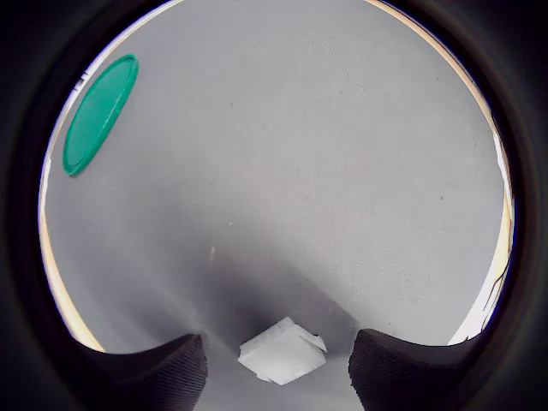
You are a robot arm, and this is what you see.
The estimated depth of point <360, 328> from the camera is 8 centimetres.
From where the picture was taken, the terminal at <282, 351> is about 7 centimetres away.
Point <131, 103> has a depth from the camera of 8 centimetres.
Point <266, 389> appears at a camera distance of 8 centimetres.
